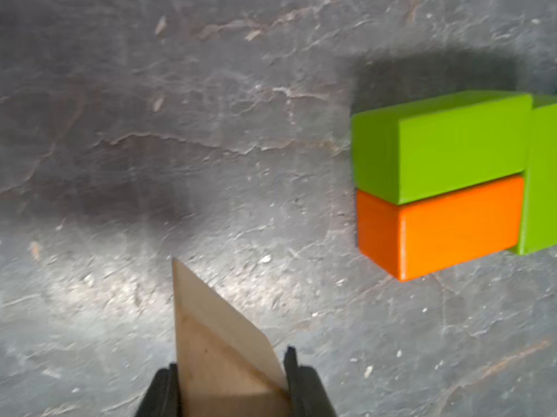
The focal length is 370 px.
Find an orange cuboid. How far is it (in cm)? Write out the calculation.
Location: (439, 225)
Endpoints: (358, 239), (520, 221)
Span in pixels = √((520 - 358)² + (239 - 221)²) = 163 px
Actual span ≈ 6.6 cm
Depth = focal length · actual span / span in pixels = 370 · 6.6 / 163 = 15.0 cm
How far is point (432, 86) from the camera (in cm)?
16.3
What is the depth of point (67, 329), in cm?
14.3
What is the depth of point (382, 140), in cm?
13.9
